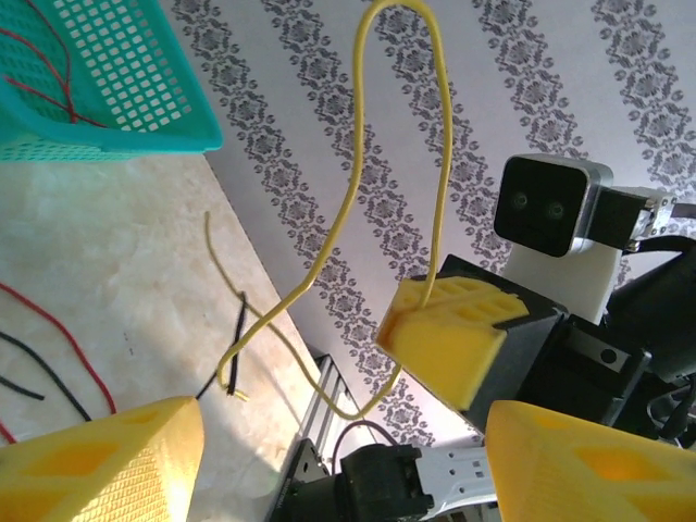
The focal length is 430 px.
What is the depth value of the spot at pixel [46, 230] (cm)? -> About 33.5 cm.
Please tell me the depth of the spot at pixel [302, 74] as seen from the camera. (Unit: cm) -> About 65.8 cm.
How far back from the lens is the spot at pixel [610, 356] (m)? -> About 0.179 m.
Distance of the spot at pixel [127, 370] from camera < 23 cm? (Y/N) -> N.
